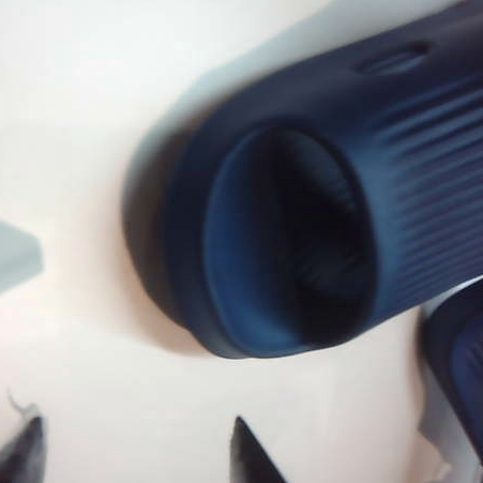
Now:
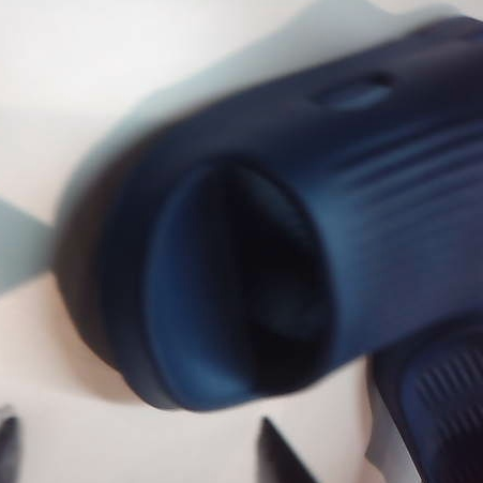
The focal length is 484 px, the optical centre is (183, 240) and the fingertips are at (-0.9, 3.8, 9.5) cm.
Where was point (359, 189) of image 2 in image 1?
[399, 144]
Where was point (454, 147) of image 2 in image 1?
out of view
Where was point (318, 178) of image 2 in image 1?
[360, 136]
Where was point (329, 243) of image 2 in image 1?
[370, 195]
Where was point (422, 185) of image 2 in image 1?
[460, 139]
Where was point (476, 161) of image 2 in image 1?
out of view
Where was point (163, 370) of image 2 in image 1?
[221, 317]
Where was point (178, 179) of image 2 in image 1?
[233, 144]
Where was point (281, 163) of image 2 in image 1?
[326, 124]
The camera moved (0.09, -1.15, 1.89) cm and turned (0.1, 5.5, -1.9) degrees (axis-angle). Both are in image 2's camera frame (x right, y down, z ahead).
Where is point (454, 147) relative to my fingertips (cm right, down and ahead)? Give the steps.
Match in image 1: out of view, so can't triangulate
Depth by eye ≈ 14.8 cm
Right of the camera = (x − centre x) × depth / focal length = (454 − 183) × 14.8 / 484 = 8.3 cm
Down from the camera = (y − centre y) × depth / focal length = (147 − 240) × 14.8 / 484 = -2.8 cm
Offset = (right, down, depth) − fingertips = (8.3, -2.8, 14.8) − (-0.9, 3.8, 9.5) = (9.2, -6.6, 5.3) cm
If I closed now, would that point be between the fingertips? no
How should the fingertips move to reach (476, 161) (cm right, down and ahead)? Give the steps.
Match in image 1: out of view, so can't triangulate
Depth by eye ≈ 15.2 cm
Right of the camera = (x − centre x) × depth / focal length = (476 − 183) × 15.2 / 484 = 9.2 cm
Down from the camera = (y − centre y) × depth / focal length = (161 − 240) × 15.2 / 484 = -2.5 cm
Offset = (right, down, depth) − fingertips = (9.2, -2.5, 15.2) − (-0.9, 3.8, 9.5) = (10.1, -6.3, 5.7) cm
If I closed now, would that point be between the fingertips? no
